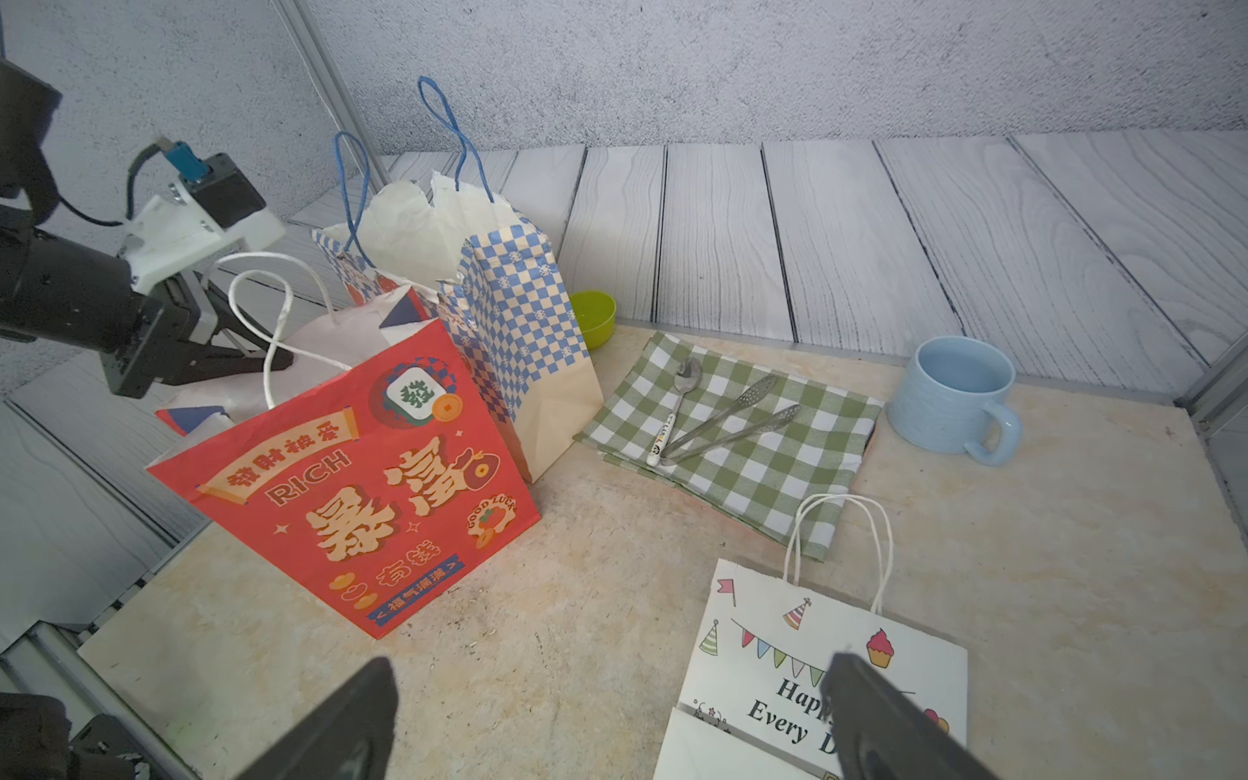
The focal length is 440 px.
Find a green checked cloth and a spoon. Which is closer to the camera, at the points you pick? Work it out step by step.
Green checked cloth: pixel (751, 478), depth ≈ 48.7 cm
Spoon: pixel (691, 369), depth ≈ 59.4 cm
Depths: 48.7 < 59.4
Answer: green checked cloth
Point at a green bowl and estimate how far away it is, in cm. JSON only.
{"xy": [600, 312], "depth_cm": 69.7}
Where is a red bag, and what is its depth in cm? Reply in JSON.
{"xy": [370, 485], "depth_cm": 35.7}
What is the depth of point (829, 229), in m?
0.532
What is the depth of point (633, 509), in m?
0.494
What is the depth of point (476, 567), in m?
0.478
